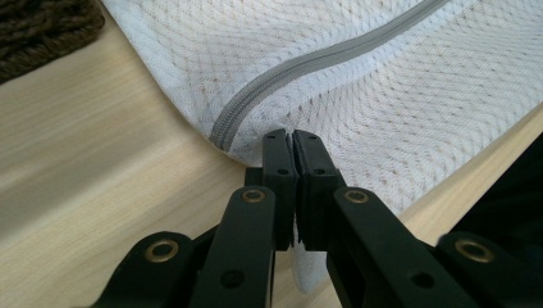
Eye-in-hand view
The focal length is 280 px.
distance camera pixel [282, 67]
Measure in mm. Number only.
120
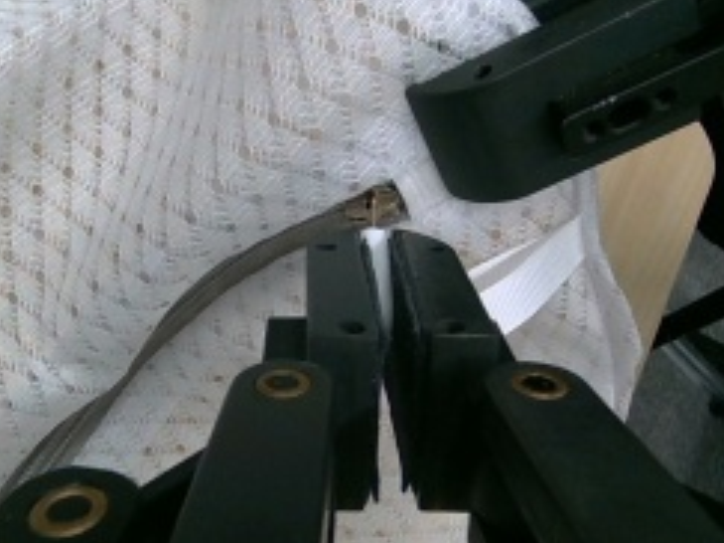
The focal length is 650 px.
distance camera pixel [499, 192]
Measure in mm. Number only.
108
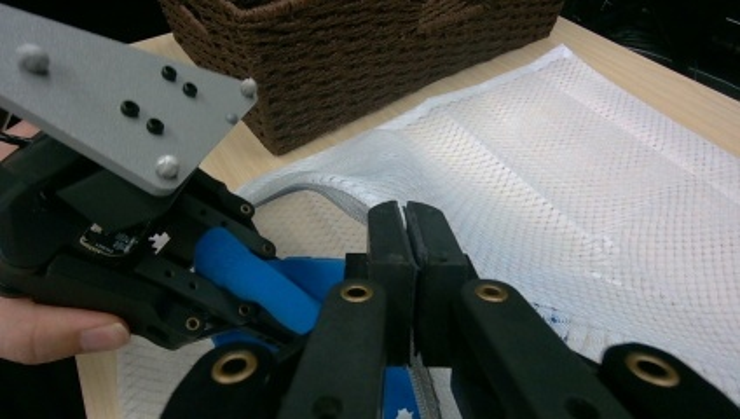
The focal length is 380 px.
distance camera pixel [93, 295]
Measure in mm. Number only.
128
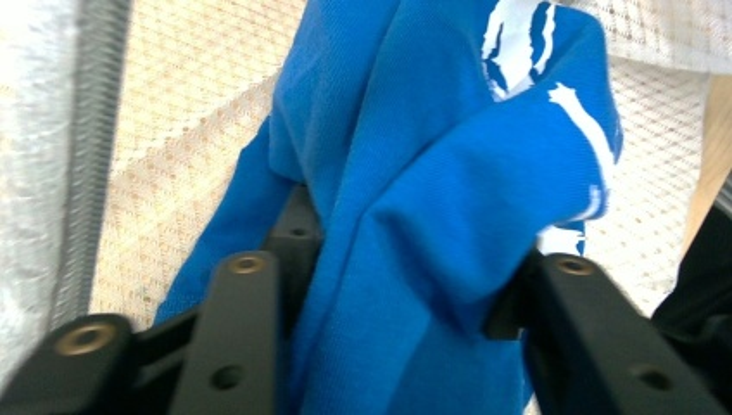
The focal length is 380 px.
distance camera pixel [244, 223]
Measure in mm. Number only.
108
